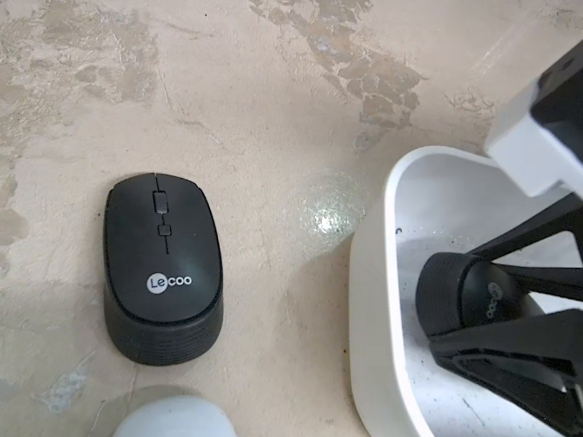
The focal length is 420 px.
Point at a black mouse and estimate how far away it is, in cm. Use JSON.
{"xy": [162, 252], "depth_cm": 20.1}
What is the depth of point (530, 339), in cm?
17.8
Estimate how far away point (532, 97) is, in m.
0.142
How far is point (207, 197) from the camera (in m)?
0.253
